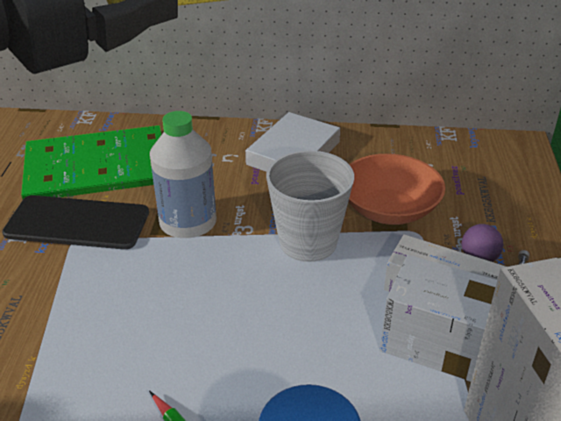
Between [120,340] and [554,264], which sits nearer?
[554,264]

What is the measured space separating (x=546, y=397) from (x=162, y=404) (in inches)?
12.27

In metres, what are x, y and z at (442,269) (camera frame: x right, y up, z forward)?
(0.148, -0.054, 0.659)

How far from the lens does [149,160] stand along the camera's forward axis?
90.6 cm

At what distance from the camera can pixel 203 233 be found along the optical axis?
80.7 cm

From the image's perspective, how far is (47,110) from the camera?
40.32 inches

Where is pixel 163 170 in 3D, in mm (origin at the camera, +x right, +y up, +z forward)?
(-122, 41, 749)

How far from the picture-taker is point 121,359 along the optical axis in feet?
2.193

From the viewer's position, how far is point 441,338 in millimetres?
631

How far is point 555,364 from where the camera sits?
0.465 m

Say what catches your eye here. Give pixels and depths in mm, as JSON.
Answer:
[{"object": "book", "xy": [89, 162], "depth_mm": 903}, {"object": "bowl", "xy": [394, 189], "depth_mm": 864}, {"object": "ball", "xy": [483, 242], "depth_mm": 744}, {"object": "bottle", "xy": [183, 178], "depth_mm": 751}]

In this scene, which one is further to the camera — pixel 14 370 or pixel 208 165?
pixel 208 165

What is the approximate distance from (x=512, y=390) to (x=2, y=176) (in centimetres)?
65.9

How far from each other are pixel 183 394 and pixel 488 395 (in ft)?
0.853

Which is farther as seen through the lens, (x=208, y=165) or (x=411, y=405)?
(x=208, y=165)

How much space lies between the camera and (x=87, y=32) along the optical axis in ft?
1.568

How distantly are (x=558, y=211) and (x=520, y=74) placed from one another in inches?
7.79

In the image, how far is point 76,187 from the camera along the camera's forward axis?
86.3 centimetres
